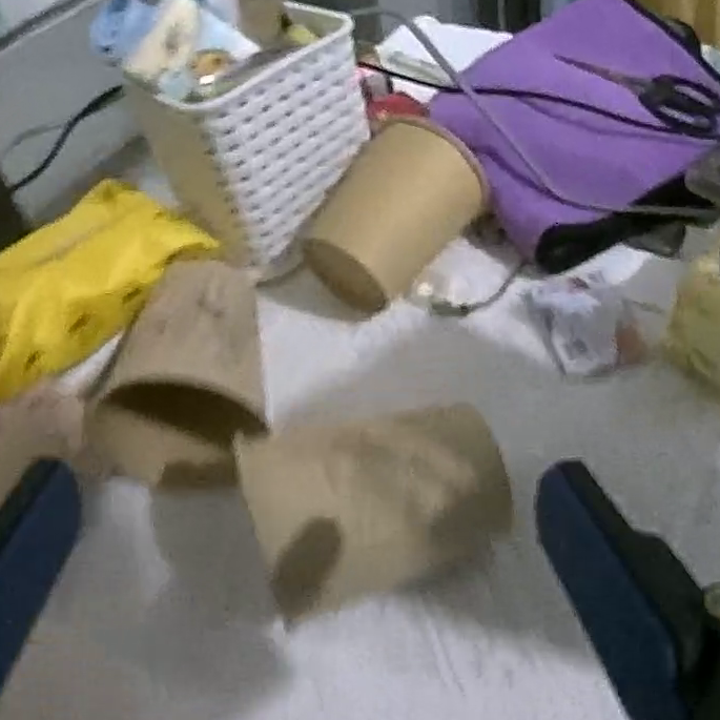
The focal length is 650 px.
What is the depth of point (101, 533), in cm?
24.8
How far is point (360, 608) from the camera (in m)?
0.211
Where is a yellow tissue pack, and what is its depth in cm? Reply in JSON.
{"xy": [64, 289], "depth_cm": 26.6}
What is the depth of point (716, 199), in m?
0.285
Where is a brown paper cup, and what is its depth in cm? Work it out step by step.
Pixel: (414, 185)
Edges: (322, 280), (460, 142)
Size in the image = √((460 - 322)² + (280 - 142)²) = 195 px
Physical size ≈ 9.3 cm
Depth = focal length × physical size / size in the image = 650 × 9.3 / 195 = 31.0 cm
